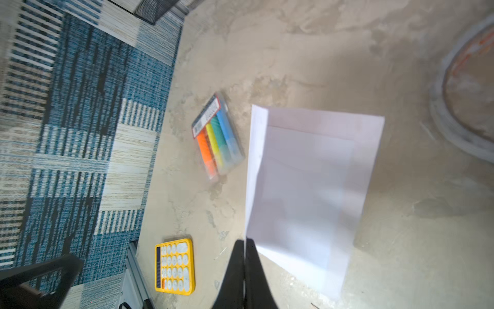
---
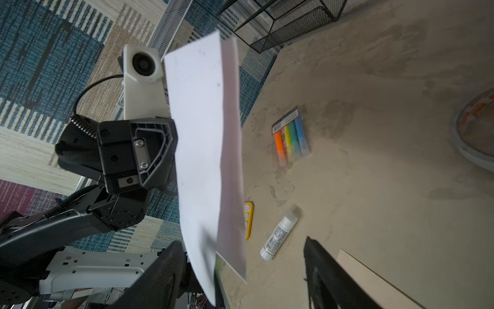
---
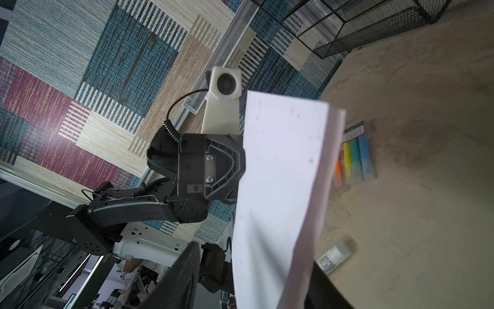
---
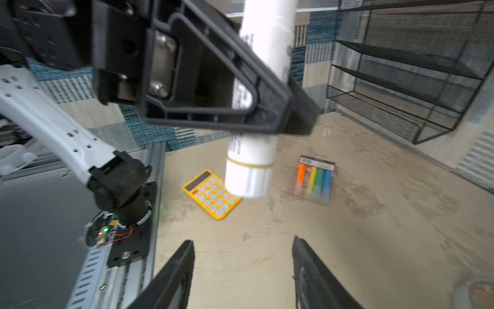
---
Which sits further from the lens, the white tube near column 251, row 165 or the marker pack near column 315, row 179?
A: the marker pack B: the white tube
A: the marker pack

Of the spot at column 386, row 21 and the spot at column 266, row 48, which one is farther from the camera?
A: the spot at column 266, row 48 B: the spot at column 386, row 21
B: the spot at column 386, row 21

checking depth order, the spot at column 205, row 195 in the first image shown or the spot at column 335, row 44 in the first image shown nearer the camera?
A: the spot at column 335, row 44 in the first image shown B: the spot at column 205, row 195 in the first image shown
A: the spot at column 335, row 44 in the first image shown

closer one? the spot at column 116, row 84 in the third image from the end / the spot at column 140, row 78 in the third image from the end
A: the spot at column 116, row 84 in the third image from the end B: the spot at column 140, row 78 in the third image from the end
B: the spot at column 140, row 78 in the third image from the end

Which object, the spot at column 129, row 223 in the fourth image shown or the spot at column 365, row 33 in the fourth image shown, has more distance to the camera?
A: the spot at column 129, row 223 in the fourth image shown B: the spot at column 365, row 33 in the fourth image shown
B: the spot at column 365, row 33 in the fourth image shown

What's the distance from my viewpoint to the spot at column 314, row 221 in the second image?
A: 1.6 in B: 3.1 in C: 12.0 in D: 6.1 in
C: 12.0 in

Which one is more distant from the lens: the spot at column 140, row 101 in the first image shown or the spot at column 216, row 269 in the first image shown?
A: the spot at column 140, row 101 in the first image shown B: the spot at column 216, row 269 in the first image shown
A: the spot at column 140, row 101 in the first image shown

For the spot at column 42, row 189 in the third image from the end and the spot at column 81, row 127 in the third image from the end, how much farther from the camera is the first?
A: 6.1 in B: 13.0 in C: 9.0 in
B: 13.0 in

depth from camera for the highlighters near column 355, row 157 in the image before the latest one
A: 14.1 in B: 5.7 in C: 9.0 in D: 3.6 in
A: 14.1 in

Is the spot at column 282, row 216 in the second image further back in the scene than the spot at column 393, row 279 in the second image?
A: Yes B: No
A: Yes

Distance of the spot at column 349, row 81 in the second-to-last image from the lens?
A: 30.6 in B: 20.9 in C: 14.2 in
B: 20.9 in

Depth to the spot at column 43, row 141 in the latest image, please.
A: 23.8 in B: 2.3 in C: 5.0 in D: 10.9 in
D: 10.9 in

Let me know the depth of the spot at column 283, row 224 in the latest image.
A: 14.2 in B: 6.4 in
A: 14.2 in

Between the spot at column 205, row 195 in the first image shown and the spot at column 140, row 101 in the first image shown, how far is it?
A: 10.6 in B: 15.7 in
B: 15.7 in

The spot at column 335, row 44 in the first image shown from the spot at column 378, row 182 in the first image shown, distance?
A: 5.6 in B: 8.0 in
A: 5.6 in

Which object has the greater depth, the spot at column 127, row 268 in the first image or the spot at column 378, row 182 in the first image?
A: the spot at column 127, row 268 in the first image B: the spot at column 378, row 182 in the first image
A: the spot at column 127, row 268 in the first image

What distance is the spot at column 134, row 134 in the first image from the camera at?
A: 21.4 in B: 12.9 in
A: 21.4 in

